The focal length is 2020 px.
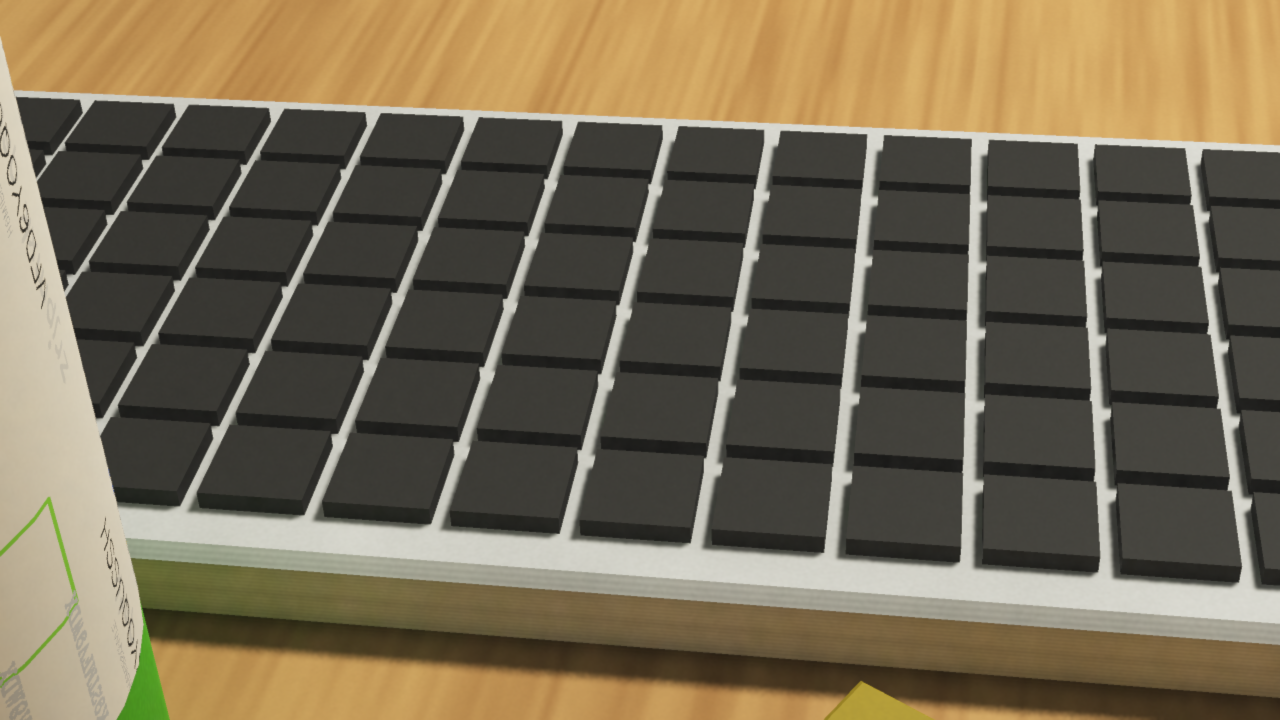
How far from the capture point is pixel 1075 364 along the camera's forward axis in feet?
1.030

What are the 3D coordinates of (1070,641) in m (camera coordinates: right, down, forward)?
(0.059, 0.038, 0.276)

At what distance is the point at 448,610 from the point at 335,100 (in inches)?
6.48

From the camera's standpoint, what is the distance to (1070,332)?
1.052ft

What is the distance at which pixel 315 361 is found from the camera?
0.321m

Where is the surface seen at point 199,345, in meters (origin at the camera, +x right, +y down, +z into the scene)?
(-0.072, -0.002, 0.329)

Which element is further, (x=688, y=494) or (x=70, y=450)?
(x=688, y=494)

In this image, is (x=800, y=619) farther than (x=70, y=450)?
Yes

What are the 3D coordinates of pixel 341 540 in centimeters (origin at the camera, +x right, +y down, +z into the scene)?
(-4.3, 2.6, 29.1)

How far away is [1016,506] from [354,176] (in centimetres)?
14.2

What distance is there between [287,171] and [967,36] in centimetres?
15.5

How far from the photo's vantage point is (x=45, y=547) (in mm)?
208

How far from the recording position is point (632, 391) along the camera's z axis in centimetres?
31.2

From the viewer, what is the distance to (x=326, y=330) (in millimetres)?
328

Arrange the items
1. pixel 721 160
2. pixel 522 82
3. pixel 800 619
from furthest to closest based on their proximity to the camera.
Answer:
pixel 522 82 > pixel 721 160 > pixel 800 619

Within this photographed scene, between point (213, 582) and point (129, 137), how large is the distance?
119 millimetres

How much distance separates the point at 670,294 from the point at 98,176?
0.368ft

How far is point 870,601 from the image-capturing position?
0.279 m

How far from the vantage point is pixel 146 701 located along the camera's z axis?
239mm

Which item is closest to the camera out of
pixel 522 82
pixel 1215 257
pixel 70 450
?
pixel 70 450

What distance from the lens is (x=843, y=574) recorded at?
28.2 cm

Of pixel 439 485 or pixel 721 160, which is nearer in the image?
pixel 439 485

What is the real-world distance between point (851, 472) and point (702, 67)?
15.2 centimetres
